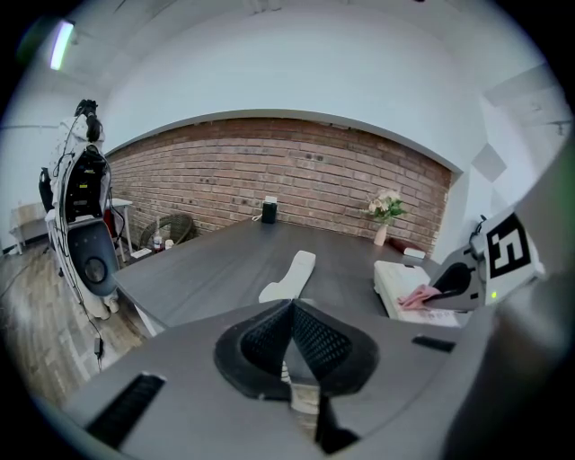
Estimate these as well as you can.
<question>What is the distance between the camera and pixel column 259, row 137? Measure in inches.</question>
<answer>About 31.2 in</answer>
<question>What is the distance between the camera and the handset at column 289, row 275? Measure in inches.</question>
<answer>About 11.1 in</answer>
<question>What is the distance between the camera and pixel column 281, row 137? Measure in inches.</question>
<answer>About 30.5 in</answer>
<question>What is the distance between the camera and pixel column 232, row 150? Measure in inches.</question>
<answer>About 32.9 in</answer>
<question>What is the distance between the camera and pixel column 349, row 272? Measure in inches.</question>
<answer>About 14.4 in</answer>
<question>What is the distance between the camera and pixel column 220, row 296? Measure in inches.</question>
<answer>About 8.2 in</answer>
